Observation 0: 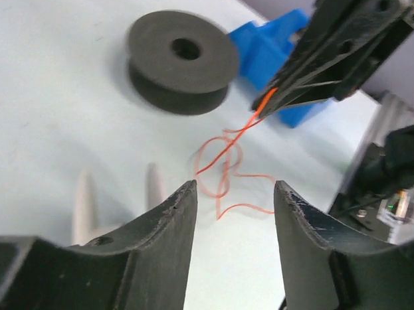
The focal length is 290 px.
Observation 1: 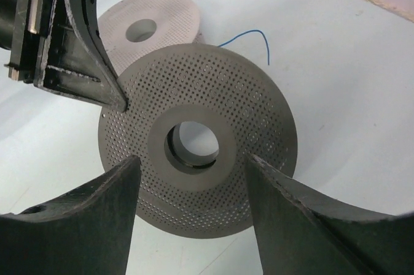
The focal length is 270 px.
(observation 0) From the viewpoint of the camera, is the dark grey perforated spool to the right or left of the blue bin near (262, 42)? left
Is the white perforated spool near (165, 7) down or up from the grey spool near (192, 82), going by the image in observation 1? up
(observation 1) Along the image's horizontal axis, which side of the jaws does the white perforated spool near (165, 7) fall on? left
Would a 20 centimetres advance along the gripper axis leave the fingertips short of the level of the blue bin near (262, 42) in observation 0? yes
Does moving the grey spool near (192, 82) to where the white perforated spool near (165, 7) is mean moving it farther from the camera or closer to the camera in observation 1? farther
